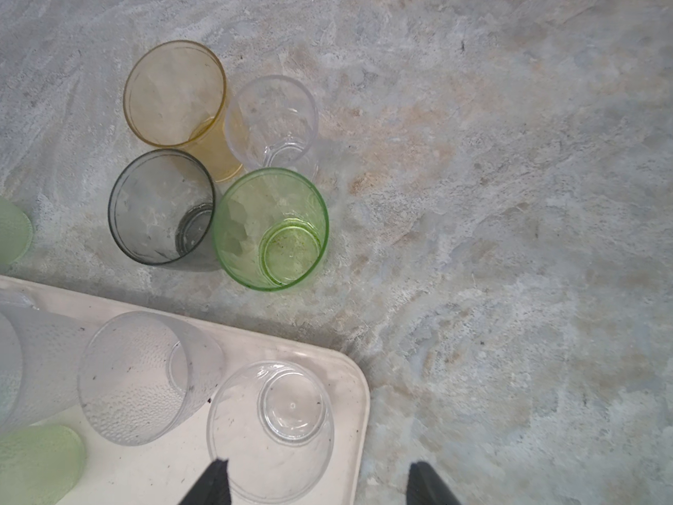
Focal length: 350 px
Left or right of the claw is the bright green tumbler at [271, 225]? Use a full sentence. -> From the hand's current position, the bright green tumbler at [271, 225] is to the left.
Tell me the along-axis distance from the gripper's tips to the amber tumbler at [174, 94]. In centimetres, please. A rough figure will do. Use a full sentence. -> The fingertips would come level with the amber tumbler at [174, 94] after a forward move of 22 cm.
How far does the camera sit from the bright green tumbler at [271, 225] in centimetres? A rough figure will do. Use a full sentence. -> The camera is separated from the bright green tumbler at [271, 225] by 29 cm.
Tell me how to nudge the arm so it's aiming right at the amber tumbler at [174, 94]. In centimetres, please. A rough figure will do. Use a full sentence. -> Centering the claw on the amber tumbler at [174, 94] means moving it 10 cm to the left and 9 cm up.
